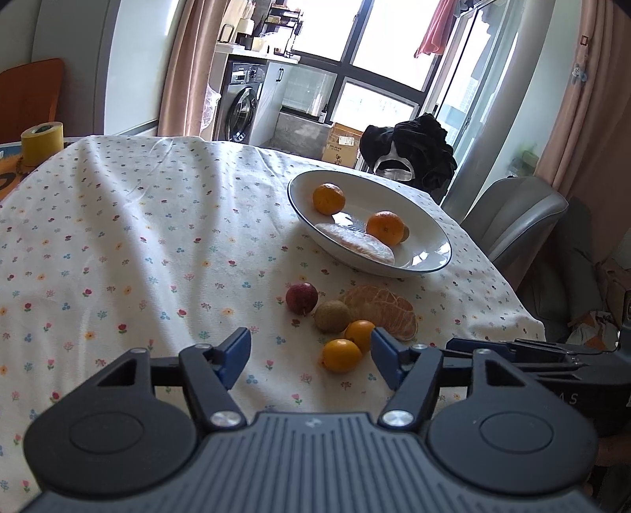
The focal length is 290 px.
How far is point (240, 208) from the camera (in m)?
0.330
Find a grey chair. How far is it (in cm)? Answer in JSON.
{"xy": [516, 213], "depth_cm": 96.6}
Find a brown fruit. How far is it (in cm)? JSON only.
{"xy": [331, 315], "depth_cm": 22.0}
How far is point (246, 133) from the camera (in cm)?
191.7
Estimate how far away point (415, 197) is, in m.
0.554
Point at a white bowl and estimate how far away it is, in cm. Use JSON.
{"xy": [430, 233], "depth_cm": 36.6}
